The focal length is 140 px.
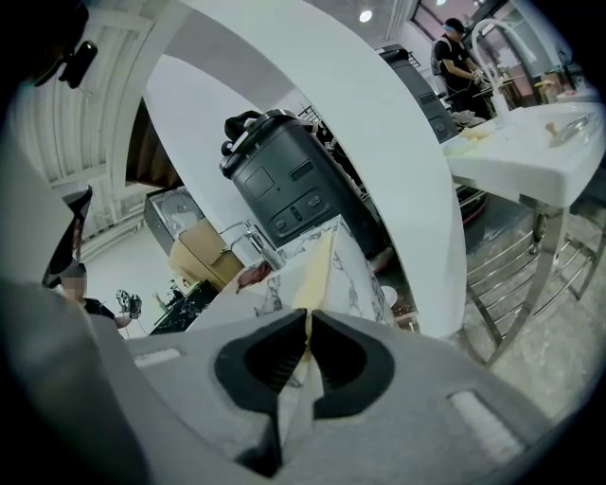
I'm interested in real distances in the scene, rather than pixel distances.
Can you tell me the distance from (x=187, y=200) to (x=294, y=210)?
1.613 metres

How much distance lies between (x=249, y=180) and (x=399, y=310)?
97.5cm

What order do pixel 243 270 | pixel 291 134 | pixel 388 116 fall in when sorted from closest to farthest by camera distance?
pixel 388 116
pixel 243 270
pixel 291 134

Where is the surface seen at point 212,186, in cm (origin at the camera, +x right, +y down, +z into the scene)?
(-64.0, -35.8, 83.6)

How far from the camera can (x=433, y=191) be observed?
10.29 inches

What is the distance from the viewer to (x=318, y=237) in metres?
0.373

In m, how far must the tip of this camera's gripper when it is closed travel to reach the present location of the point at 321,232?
0.272

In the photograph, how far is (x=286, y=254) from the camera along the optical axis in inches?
17.30

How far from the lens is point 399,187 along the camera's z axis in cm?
28.5

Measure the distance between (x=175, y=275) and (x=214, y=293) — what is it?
0.357 meters

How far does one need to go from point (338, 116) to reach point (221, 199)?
34.82 inches

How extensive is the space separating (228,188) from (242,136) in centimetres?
48.2

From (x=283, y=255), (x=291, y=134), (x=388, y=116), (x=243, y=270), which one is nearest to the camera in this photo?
(x=388, y=116)

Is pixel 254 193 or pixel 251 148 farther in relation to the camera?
pixel 254 193

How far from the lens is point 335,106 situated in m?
0.243

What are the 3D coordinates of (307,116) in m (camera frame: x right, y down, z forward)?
(0.004, -4.912, 4.694)

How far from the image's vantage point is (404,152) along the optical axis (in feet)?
0.809

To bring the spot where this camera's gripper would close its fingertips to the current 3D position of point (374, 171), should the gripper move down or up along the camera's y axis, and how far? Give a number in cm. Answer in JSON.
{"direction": "up", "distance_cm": 20.4}

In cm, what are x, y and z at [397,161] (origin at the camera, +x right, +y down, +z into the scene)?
(19.7, -17.0, 26.1)

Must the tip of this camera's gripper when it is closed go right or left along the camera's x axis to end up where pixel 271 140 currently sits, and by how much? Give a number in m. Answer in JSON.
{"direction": "left", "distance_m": 0.168}

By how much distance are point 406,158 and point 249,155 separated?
0.707 m

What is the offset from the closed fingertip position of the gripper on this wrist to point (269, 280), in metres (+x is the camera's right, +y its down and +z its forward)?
(-0.105, 0.071, 0.302)

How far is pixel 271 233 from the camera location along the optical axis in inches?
33.05

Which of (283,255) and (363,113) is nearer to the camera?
(363,113)

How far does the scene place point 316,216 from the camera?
71.3 cm

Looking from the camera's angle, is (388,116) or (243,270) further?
(243,270)

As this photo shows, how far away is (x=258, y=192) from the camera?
29.05 inches
